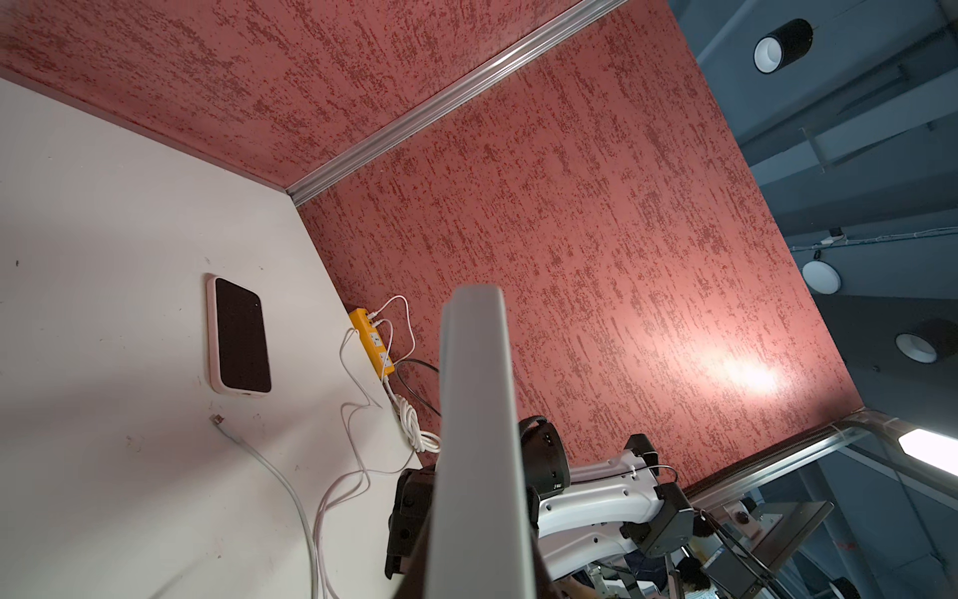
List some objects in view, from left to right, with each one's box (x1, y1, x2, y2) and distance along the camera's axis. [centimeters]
1. smartphone: [207, 277, 271, 397]; 40.6 cm
2. white cable: [311, 328, 415, 599]; 59.2 cm
3. yellow power strip: [349, 308, 395, 375]; 76.8 cm

